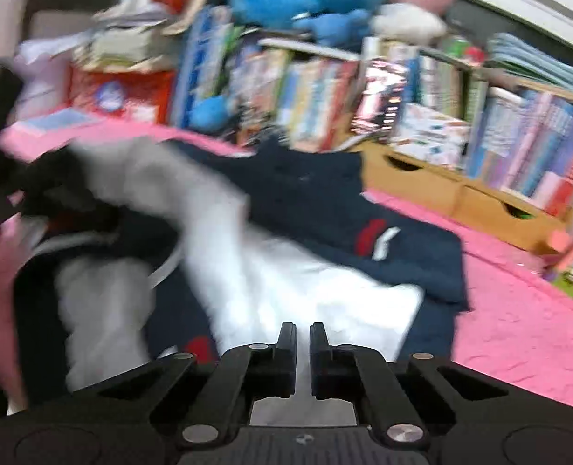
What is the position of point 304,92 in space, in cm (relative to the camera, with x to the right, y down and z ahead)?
(3.4, -27.7, 65.4)

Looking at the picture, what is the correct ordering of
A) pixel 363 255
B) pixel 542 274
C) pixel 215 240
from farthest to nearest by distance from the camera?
pixel 542 274
pixel 363 255
pixel 215 240

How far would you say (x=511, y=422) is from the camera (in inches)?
1.95

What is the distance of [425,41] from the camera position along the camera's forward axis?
57.7 centimetres

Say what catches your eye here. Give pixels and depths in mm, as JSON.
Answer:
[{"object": "navy jacket", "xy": [334, 212], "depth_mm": 419}, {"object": "wooden drawer box", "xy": [470, 203], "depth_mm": 577}, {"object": "pink cover", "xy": [530, 315], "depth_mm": 356}]

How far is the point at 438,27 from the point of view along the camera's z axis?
1.816 ft

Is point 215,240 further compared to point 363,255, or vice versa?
point 363,255

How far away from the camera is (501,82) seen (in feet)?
1.743

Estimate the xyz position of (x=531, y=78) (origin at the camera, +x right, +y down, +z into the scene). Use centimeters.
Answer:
(47.2, -30.9, 51.2)

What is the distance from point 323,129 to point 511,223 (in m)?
0.403

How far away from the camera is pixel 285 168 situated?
561 millimetres

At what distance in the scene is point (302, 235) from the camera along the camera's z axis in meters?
0.369

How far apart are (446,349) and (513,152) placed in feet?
1.548

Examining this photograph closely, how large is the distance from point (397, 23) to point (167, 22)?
46.7 centimetres

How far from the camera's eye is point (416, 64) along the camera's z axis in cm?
59.0

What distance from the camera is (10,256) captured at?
24.5 centimetres

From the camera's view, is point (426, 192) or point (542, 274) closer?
point (542, 274)

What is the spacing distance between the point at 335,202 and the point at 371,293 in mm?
167
